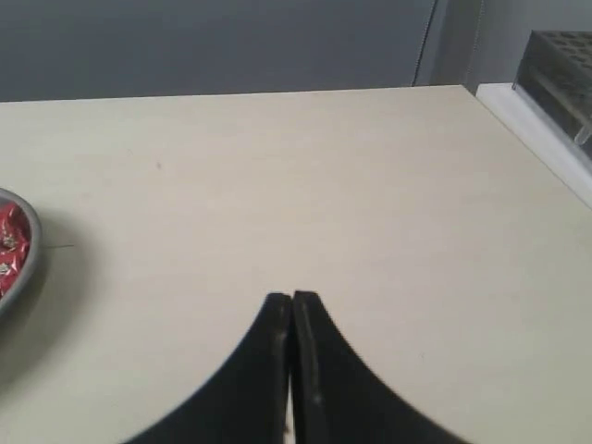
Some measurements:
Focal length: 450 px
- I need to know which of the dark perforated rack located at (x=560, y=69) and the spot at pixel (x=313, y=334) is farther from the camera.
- the dark perforated rack located at (x=560, y=69)
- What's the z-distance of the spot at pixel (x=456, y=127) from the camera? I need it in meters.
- 0.594 meters
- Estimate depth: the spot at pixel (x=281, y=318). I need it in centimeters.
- 9.9 centimeters
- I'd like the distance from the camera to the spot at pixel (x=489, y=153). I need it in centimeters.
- 54.7 centimeters
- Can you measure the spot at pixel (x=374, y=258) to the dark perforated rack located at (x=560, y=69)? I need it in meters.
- 0.355 meters
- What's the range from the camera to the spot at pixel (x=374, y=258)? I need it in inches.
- 16.1 inches
